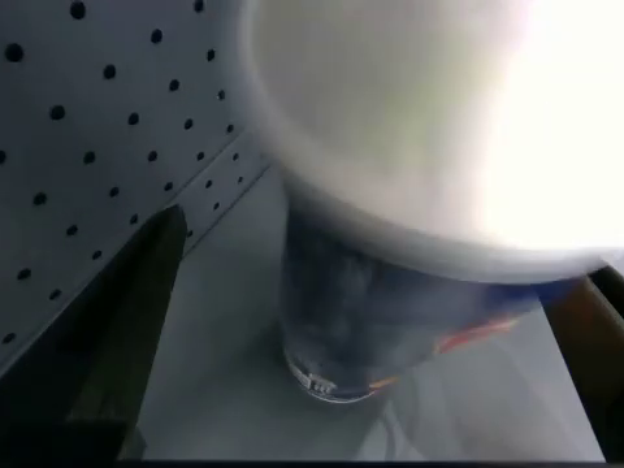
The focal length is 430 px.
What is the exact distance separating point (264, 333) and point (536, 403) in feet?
0.515

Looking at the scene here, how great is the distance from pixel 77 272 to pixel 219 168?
101mm

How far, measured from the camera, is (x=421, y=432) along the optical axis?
0.722 ft

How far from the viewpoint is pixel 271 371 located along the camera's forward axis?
0.800 ft

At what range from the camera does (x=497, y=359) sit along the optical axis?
0.776 ft

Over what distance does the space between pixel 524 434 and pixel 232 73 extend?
0.248 m

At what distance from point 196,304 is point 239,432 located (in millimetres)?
81

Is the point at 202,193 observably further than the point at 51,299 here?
Yes

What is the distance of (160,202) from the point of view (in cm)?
24.0

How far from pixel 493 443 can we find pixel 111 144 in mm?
239

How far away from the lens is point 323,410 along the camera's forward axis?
0.758ft

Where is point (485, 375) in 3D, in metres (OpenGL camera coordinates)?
(0.098, -0.080, -0.233)

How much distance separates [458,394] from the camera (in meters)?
0.228

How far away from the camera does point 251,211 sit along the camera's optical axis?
0.295 meters

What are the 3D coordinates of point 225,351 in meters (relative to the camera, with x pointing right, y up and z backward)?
(-0.051, -0.070, -0.251)

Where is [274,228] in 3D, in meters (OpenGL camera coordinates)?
(-0.024, 0.003, -0.287)

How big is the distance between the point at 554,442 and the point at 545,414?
1.4 centimetres

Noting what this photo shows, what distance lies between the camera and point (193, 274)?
0.278m

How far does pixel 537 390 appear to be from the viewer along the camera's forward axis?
8.93 inches
